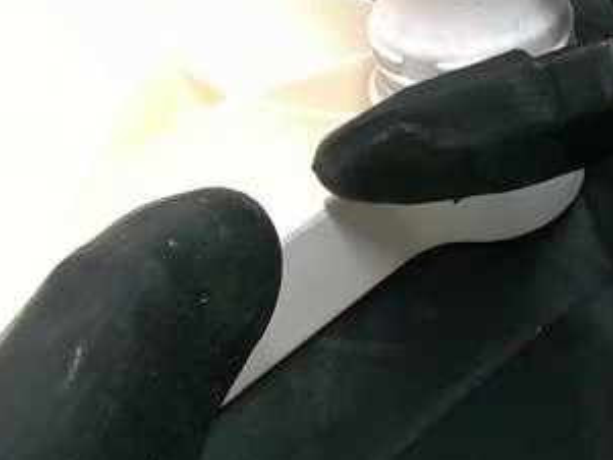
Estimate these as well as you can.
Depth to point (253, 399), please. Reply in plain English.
Measured from the camera, point (253, 399) is 19.2 cm away.
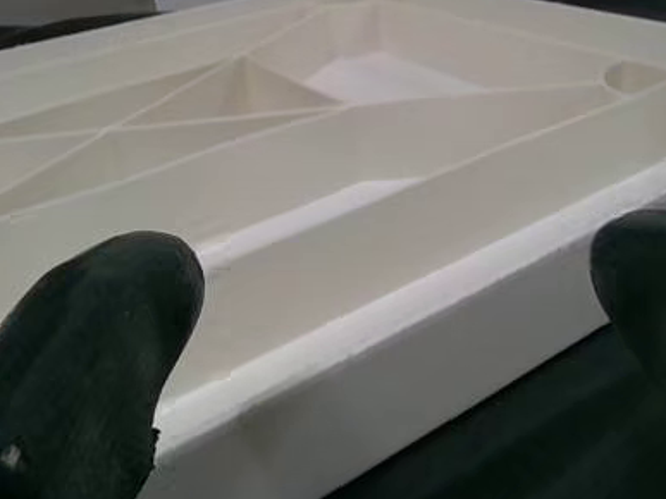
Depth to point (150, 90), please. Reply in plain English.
Measured from the camera, point (150, 90) is 32.0 cm away.
